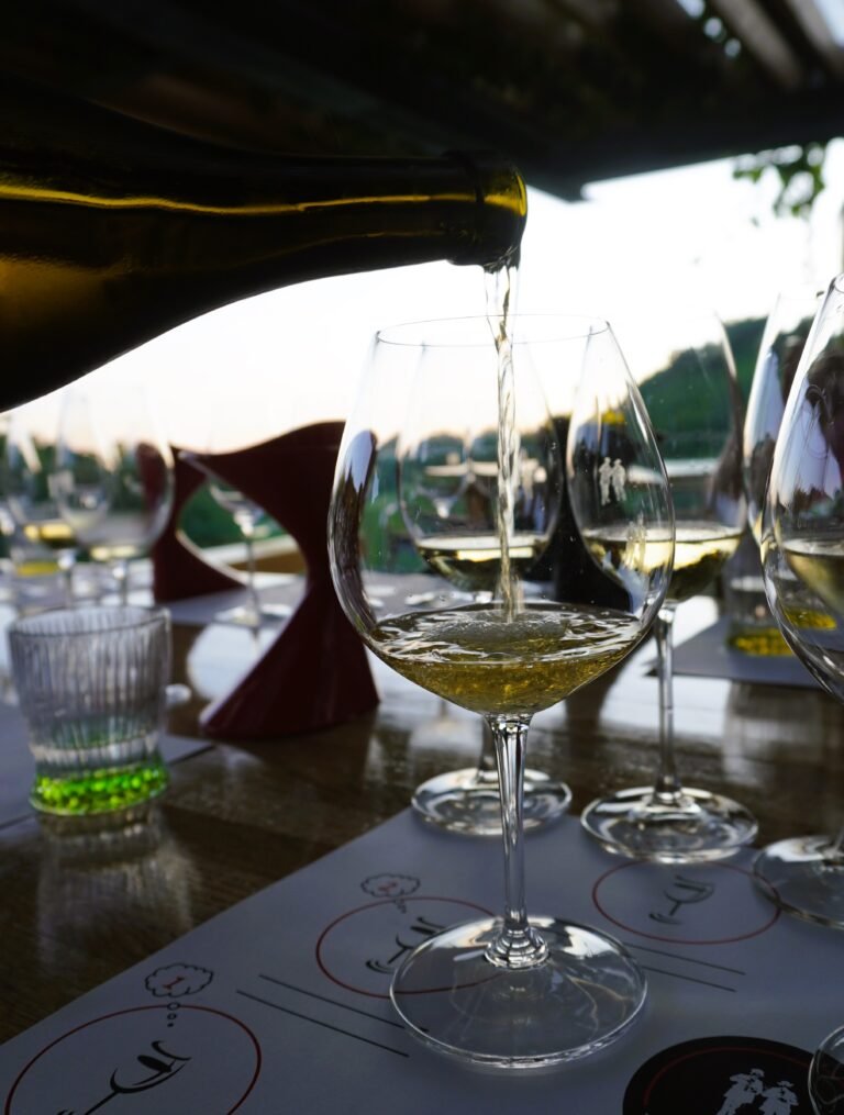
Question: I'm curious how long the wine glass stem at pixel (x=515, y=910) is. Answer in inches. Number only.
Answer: 2.7

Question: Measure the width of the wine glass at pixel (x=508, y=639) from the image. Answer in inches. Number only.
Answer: 3.1

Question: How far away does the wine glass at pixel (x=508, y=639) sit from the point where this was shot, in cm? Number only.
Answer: 43.7

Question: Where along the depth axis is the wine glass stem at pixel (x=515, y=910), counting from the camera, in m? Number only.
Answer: 0.413

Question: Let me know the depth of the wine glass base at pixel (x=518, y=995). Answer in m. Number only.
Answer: 0.402

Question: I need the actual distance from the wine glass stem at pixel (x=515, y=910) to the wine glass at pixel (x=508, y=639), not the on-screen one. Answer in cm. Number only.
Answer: 7.7

